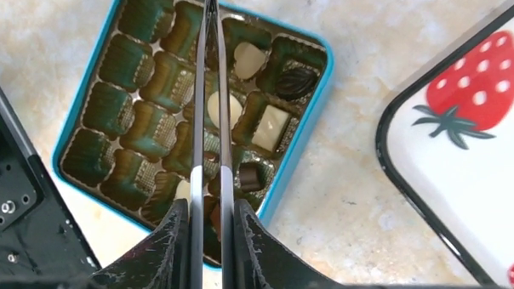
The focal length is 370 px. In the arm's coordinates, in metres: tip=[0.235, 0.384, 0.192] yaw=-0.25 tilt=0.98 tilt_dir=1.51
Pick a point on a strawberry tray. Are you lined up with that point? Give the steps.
Strawberry tray: at (481, 146)
Spot straight below the gripper: (261, 200)
Gap right in the image ≈ 0.155 m
Gap up in the image ≈ 0.041 m
Image right, in the arm's axes = (cos(yaw), sin(yaw)) = (cos(-0.25), sin(-0.25)) = (0.969, -0.247)
Image up, in the arm's axes = (-sin(yaw), cos(yaw)) = (0.247, 0.969)
Move = gap right × image right + gap up × image up = 0.155 × (0.969, -0.247) + 0.041 × (0.247, 0.969) = (0.160, 0.001) m
Goal = tip + move = (0.235, 0.384) + (0.160, 0.001) = (0.395, 0.385) m
Length of the move = √(0.160² + 0.001²) = 0.160 m
Lined up (within 0.02 m)? 0.160 ≥ 0.02, so no
